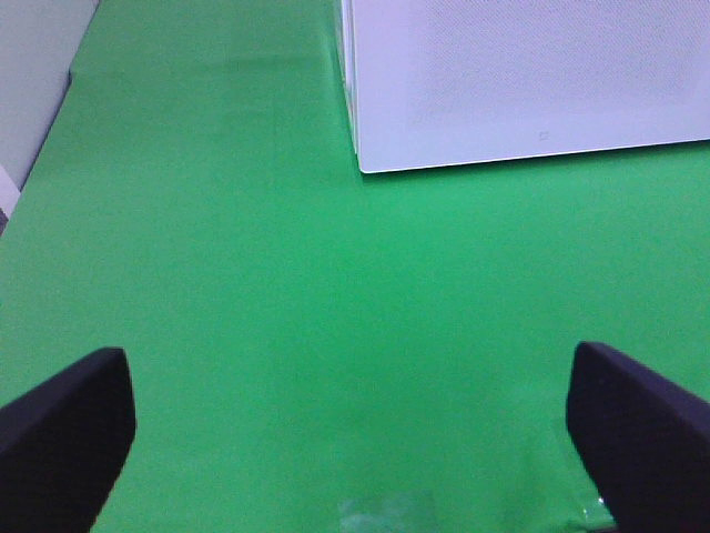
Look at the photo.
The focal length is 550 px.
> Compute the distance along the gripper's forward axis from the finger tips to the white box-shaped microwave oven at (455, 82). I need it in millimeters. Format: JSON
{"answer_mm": 387}
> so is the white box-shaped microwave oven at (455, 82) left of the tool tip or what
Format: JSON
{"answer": false}
